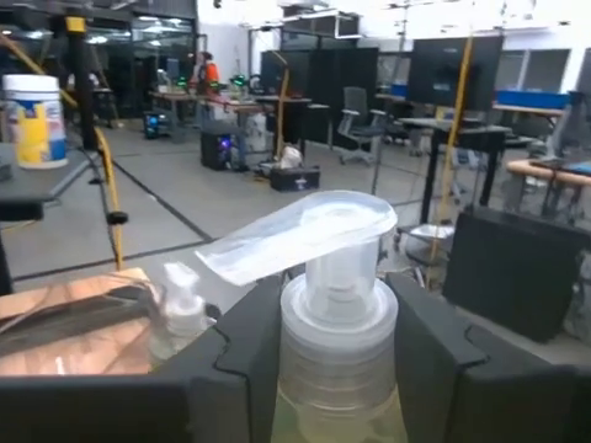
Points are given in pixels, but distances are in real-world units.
[INFO] range the spot at [393, 100] to the spot at [514, 169]: 3.69 m.
[INFO] depth to the spot at [224, 30]: 5.77 m.
[INFO] the spot at [437, 145] camera depth: 2.97 m.
[INFO] the spot at [227, 215]–the spot at [437, 145] distance: 1.86 m.
